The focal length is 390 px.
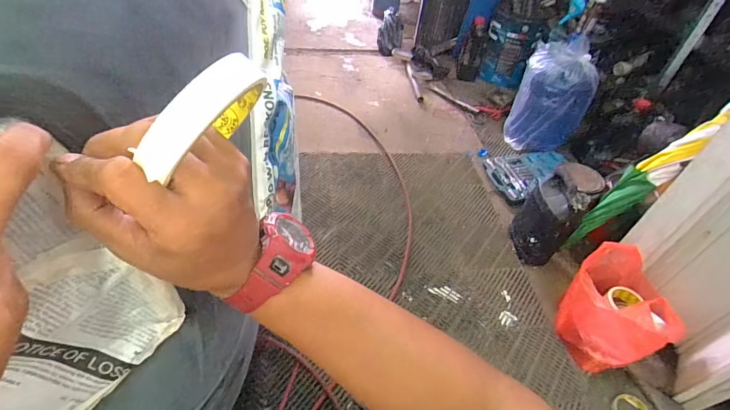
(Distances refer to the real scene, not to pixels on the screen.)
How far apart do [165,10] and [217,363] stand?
1.164 ft

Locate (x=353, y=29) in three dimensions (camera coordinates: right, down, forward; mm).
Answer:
(-75, -1149, 2540)

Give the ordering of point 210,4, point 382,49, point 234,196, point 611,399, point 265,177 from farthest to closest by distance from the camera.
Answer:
point 382,49 → point 611,399 → point 265,177 → point 210,4 → point 234,196

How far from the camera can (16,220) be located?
0.745 feet

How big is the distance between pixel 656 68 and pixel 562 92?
0.516 metres

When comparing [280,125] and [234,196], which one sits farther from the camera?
[280,125]

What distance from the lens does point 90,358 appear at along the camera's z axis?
12.73 inches

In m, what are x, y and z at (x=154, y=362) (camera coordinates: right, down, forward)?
(-0.208, 0.156, 0.383)

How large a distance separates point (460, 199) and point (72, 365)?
1330mm

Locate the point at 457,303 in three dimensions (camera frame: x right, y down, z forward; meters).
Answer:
(0.276, 0.295, 1.158)

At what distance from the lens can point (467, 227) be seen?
4.531ft

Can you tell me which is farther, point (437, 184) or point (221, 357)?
point (437, 184)

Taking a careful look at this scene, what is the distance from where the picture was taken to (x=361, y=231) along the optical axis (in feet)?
4.312

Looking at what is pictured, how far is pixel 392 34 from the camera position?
2314mm

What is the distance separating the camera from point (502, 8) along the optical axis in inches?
78.11

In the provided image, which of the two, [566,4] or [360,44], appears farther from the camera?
[360,44]

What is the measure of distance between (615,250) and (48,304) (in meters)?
1.154

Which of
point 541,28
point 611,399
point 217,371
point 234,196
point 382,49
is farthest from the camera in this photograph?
point 382,49

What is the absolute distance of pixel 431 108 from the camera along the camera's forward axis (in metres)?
1.924

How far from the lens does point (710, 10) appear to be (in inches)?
55.03

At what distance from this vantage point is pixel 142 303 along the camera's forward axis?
0.336 metres

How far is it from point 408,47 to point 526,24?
67.2cm

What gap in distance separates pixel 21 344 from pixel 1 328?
0.138 meters
